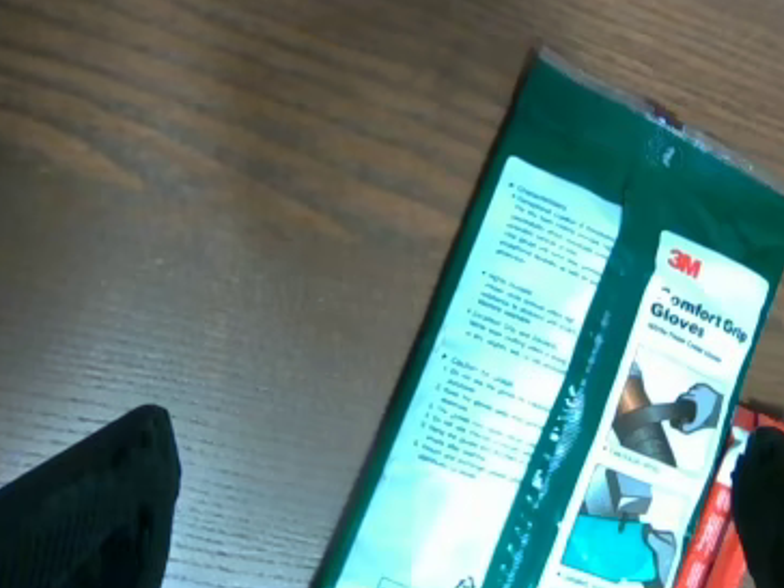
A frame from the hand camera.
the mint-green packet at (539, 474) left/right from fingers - right: 33 mm
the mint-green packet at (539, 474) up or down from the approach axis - down
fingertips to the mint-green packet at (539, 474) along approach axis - 118 mm
